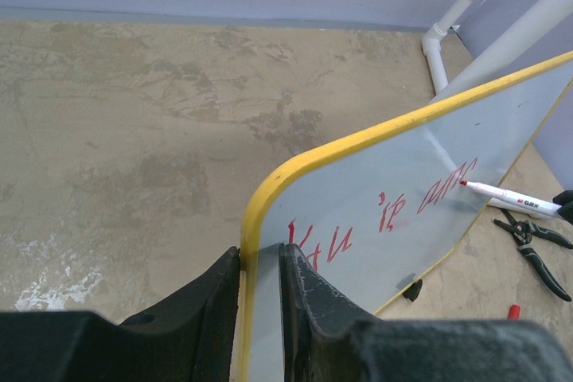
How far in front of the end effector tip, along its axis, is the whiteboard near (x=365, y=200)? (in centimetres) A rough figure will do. 4 centimetres.
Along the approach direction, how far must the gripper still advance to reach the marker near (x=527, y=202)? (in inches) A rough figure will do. 4 inches.
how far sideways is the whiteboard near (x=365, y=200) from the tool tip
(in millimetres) 51 millimetres to the right.
